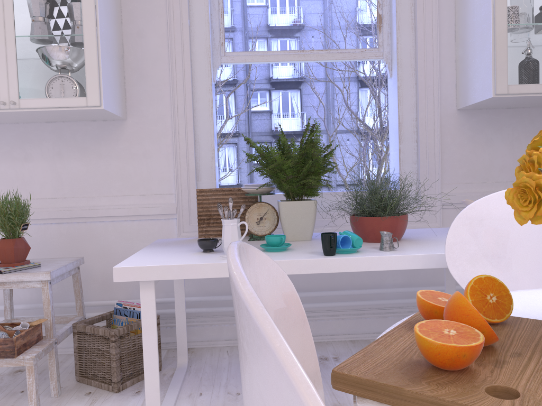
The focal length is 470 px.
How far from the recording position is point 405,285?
8.58 ft

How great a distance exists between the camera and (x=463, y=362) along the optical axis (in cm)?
54

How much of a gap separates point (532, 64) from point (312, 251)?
142 centimetres

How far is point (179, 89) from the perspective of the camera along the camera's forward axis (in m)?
2.51

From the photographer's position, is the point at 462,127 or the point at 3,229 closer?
the point at 3,229

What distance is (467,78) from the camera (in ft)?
8.01

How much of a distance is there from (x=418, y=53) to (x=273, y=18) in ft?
2.72

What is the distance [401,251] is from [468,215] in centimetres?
31

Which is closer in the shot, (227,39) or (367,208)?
(367,208)

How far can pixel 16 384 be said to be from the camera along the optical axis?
2128mm

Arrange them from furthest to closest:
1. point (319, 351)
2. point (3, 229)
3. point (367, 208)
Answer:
point (319, 351), point (3, 229), point (367, 208)

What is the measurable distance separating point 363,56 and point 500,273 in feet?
5.52

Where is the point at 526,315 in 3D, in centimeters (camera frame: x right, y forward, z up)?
(46, 84, -20)

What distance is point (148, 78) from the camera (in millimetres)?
2507

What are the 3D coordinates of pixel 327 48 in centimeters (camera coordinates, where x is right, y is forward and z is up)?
(32, 268, 89)

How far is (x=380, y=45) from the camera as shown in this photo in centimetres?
268

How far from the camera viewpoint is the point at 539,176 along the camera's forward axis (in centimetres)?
66

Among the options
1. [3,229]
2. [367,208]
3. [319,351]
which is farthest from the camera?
[319,351]

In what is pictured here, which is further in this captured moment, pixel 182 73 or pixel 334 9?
pixel 334 9

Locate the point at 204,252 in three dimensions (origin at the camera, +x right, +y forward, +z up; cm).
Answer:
(-25, 179, -19)

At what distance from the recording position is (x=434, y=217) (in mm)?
2596

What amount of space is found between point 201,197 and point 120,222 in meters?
0.59

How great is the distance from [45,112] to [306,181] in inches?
49.4
